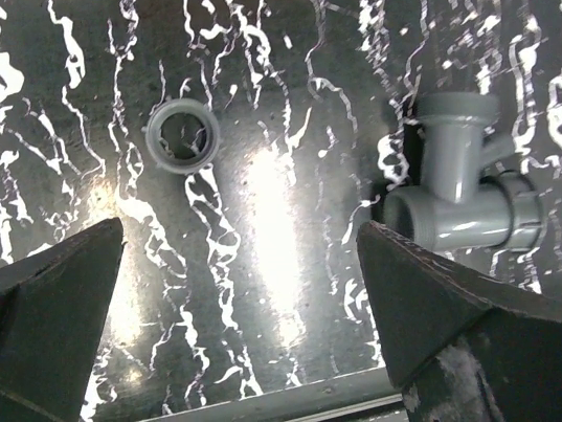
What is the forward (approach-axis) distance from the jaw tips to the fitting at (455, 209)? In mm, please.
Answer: approximately 96 millimetres
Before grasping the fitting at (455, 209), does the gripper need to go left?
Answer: no
